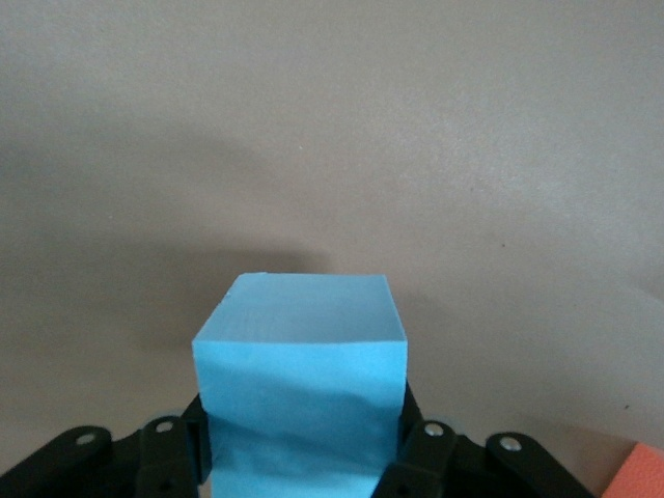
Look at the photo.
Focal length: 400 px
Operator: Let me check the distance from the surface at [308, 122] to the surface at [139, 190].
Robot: roughly 9.1cm
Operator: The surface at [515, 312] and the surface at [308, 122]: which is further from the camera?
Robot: The surface at [515, 312] is farther.
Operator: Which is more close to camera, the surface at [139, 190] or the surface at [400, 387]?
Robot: The surface at [400, 387], I think.
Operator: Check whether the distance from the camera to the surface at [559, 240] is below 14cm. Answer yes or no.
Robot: no
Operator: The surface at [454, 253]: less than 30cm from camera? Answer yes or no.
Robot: yes
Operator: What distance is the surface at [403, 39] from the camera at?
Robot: It's 19.6cm away.
